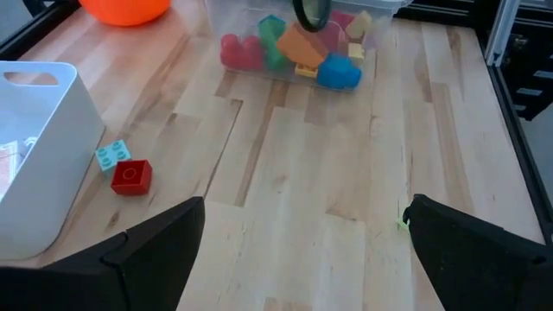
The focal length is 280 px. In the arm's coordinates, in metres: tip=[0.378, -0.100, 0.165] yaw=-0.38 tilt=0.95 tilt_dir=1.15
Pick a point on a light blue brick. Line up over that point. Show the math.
Light blue brick: at (112, 154)
Spot straight below the gripper: (281, 289)
Error right in the image ≈ -0.189 m
Error up in the image ≈ 0.133 m
Image right, in the arm's axes = (cos(yaw), sin(yaw)) = (cos(-0.38), sin(-0.38)) = (0.929, -0.371)
Image up, in the arm's axes = (-sin(yaw), cos(yaw)) = (0.371, 0.929)
Move = error right × image right + error up × image up = -0.189 × (0.929, -0.371) + 0.133 × (0.371, 0.929) = (-0.126, 0.194) m
Target = tip + move = (0.378, -0.100) + (-0.126, 0.194) = (0.252, 0.094) m
Length of the move = √((-0.126)² + 0.194²) = 0.231 m
Lined up before moving (within 0.02 m)? 0.231 ≥ 0.02, so no
